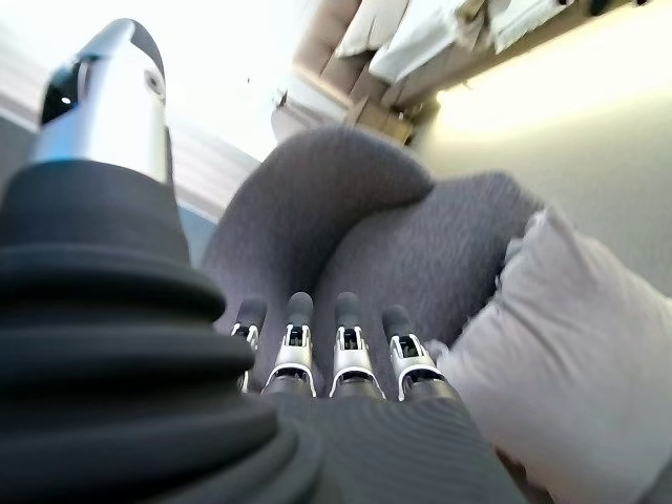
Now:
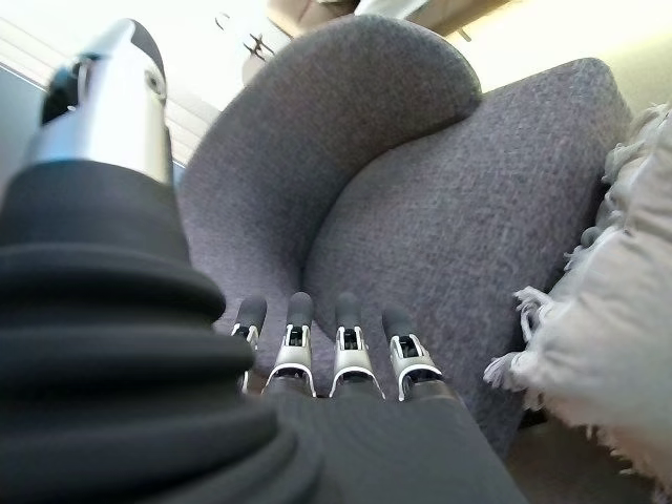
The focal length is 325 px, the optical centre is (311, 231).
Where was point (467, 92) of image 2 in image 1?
[419, 185]
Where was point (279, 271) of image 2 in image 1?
[286, 309]
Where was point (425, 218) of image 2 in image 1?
[383, 281]
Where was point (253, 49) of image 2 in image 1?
[280, 103]
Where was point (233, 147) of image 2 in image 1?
[253, 208]
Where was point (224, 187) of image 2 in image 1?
[246, 239]
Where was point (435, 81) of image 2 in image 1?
[395, 175]
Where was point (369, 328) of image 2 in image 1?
hidden
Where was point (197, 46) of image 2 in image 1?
[233, 103]
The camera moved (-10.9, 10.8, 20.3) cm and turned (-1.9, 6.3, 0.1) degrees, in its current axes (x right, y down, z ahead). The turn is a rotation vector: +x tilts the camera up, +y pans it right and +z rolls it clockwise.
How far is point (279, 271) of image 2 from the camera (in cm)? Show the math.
Match in image 1: (286, 309)
Lens distortion: small
Corrected for the turn = (286, 309) rotated by (1.9, -6.3, -0.1) degrees = (250, 299)
Parallax in x = 250 - 279 = -29 px
Pixels from centre = 250 - 311 = -61 px
Depth = (focal length · move right - pixels from centre · move ahead) / parallax = (325 · (-10.9) - (-61) · 20.3) / (-29) = (-3542.5 - (-1238.3)) / (-29) = -2304.2 / (-29) = 79.5 cm
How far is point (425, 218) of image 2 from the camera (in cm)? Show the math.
Match in image 1: (383, 281)
Lens distortion: small
Corrected for the turn = (383, 281) rotated by (1.9, -6.3, -0.1) degrees = (346, 269)
Parallax in x = 346 - 425 = -79 px
Pixels from centre = 346 - 311 = 35 px
Depth = (focal length · move right - pixels from centre · move ahead) / parallax = (325 · (-10.9) - 35 · 20.3) / (-79) = (-3542.5 - 710.5) / (-79) = -4253 / (-79) = 53.8 cm
